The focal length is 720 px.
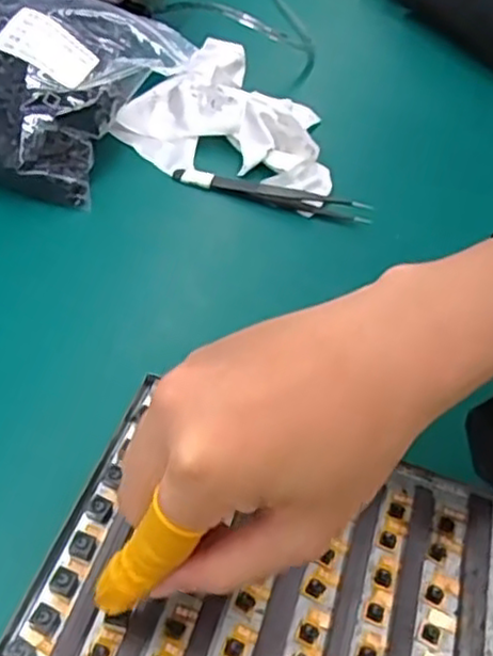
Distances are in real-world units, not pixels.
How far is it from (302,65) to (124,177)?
0.222m

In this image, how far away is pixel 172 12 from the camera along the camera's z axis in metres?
0.588

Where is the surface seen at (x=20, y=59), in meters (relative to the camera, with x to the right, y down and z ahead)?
(-0.137, -0.164, 0.422)

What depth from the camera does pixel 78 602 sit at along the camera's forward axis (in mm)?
279

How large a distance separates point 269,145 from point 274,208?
1.97 inches

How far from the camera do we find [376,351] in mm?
233

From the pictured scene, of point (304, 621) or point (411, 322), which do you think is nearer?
point (411, 322)

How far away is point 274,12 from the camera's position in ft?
2.152

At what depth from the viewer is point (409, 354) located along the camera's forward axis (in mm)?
234

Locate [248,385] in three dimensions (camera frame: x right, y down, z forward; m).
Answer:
(0.000, 0.018, 0.228)

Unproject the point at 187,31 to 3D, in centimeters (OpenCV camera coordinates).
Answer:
(-5.0, -25.4, 59.8)

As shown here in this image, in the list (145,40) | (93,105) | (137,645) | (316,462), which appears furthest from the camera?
(145,40)

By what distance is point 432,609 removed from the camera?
0.296 metres

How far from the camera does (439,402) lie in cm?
24.3

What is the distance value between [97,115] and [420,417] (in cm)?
29.7

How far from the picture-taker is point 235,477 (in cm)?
21.5

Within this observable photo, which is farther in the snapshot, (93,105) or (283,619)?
(93,105)

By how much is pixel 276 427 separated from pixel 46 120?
278 millimetres

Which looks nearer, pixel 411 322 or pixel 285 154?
pixel 411 322

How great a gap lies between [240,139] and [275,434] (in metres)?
0.315

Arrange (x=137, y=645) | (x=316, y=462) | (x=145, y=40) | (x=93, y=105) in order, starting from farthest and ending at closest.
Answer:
1. (x=145, y=40)
2. (x=93, y=105)
3. (x=137, y=645)
4. (x=316, y=462)

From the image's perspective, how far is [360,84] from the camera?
607 millimetres

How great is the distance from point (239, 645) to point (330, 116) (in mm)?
443
